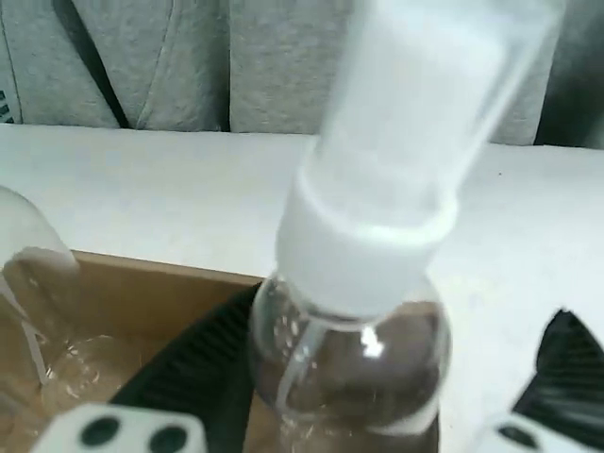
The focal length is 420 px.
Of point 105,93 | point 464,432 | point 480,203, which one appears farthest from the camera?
point 105,93

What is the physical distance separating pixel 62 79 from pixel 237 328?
292 mm

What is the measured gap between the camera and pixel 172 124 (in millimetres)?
316

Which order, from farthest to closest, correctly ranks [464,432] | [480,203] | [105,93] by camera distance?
[105,93] > [480,203] > [464,432]

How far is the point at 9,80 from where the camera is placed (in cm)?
32.5

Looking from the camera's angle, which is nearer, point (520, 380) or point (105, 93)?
point (520, 380)

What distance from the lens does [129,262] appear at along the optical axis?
0.497 ft

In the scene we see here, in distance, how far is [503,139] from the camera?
264 millimetres

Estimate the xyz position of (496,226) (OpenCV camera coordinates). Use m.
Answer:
(0.099, 0.000, 0.226)

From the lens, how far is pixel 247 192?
0.859 feet

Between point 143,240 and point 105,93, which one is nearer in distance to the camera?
point 143,240

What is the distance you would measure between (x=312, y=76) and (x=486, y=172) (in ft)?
0.389

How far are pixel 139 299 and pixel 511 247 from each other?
175 mm

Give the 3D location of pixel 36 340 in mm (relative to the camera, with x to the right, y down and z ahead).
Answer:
(-110, 45, 170)

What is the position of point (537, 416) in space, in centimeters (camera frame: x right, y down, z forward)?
(4.1, 3.4, 7.7)

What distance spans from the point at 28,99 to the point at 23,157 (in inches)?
2.06

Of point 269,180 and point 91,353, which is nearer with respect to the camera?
point 91,353

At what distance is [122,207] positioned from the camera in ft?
0.861

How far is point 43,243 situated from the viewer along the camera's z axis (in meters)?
0.243

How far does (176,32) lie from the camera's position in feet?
0.837

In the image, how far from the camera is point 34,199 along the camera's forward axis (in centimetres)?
27.6

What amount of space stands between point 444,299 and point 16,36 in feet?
1.072

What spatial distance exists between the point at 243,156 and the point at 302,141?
4.2cm
